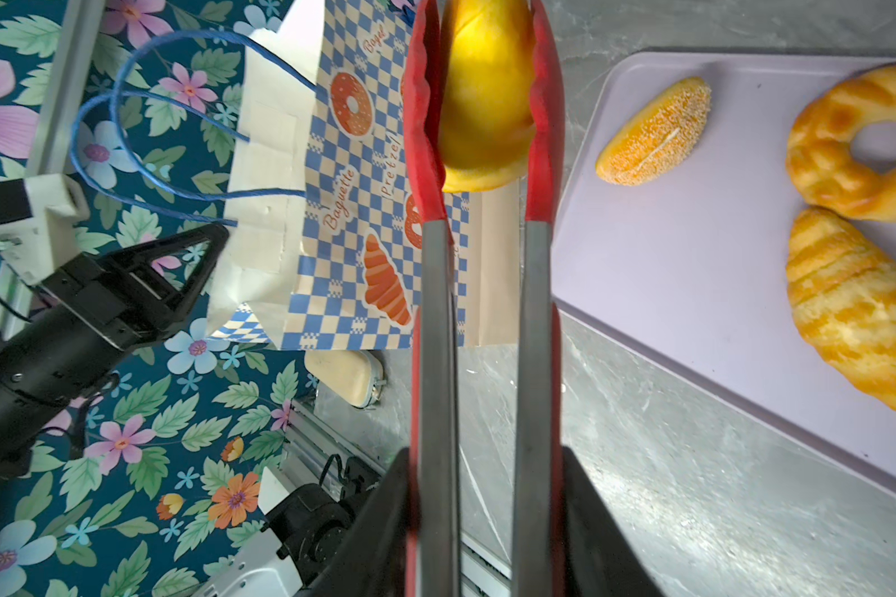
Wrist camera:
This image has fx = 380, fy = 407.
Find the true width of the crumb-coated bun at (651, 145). Something like 5.7 cm.
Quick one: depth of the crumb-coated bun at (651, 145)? The depth is 32.9 cm.
